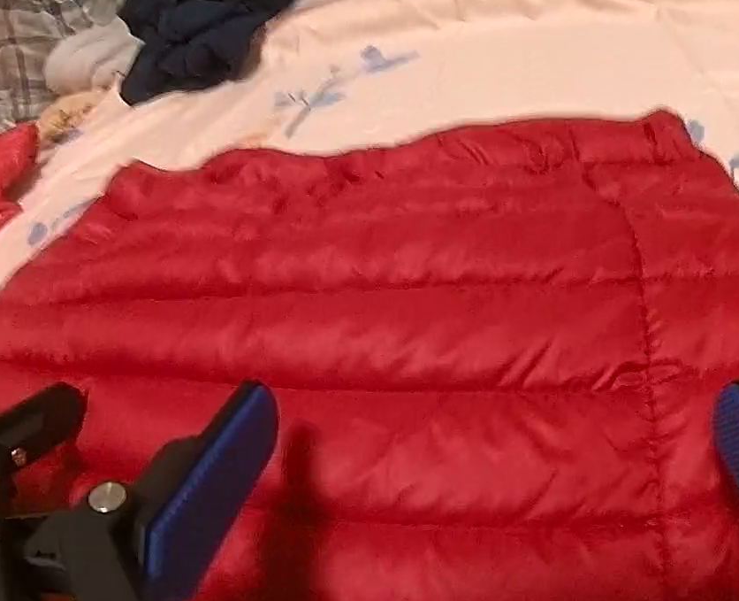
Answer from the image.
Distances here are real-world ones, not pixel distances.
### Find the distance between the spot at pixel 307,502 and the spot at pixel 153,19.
84.9 cm

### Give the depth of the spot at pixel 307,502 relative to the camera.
12.9 cm

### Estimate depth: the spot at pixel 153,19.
74.1 cm

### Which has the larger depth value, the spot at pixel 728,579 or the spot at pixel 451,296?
The spot at pixel 451,296

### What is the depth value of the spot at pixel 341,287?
16.4 cm

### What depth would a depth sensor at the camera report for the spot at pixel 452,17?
60.7 cm

